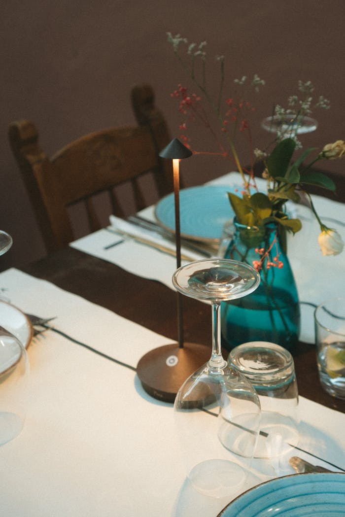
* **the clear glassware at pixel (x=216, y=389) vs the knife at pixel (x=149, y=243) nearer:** clear glassware
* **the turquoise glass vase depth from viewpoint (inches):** 36.8
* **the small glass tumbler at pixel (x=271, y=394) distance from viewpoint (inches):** 32.6
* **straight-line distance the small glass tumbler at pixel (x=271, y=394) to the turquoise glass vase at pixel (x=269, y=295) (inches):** 5.4
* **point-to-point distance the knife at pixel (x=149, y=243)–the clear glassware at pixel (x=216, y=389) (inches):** 17.7
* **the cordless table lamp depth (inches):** 36.6
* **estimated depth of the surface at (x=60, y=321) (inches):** 40.6
